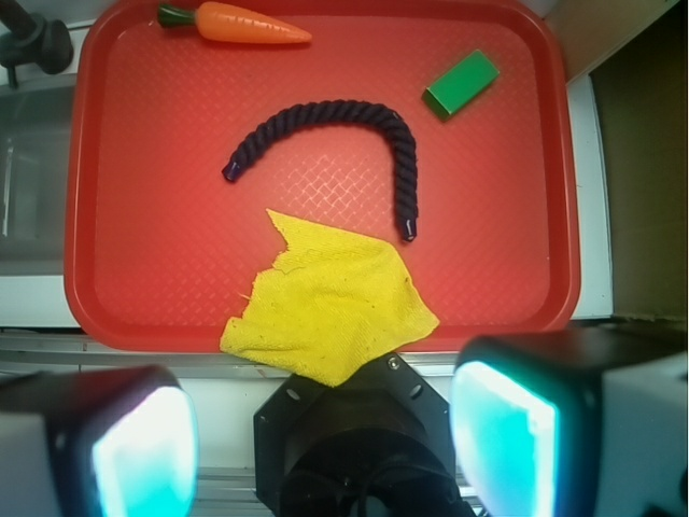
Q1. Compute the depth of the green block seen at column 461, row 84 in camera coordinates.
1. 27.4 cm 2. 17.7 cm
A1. 1

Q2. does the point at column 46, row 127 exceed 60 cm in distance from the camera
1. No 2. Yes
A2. 1

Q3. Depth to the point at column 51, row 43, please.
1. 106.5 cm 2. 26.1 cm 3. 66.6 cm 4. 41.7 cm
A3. 2

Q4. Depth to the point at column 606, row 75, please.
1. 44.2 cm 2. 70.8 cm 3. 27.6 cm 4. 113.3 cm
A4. 3

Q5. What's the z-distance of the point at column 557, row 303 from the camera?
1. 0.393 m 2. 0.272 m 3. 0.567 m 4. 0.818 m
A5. 2

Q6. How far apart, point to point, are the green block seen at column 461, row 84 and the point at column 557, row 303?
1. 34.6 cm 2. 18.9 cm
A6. 2

